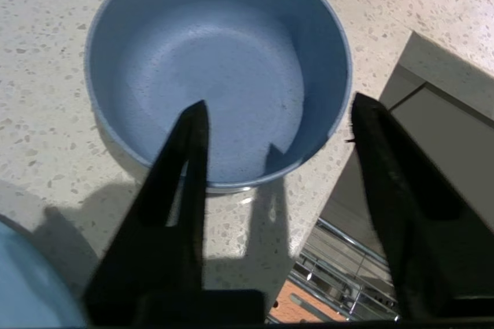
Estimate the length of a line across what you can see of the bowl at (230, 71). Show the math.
Physical size: about 12.4 cm
Edges: (93, 18), (342, 115)
Apparent size = sqrt((342 - 93)^2 + (115 - 18)^2) = 267 px
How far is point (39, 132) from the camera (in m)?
0.201
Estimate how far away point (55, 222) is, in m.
0.188
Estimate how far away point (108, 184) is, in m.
0.197
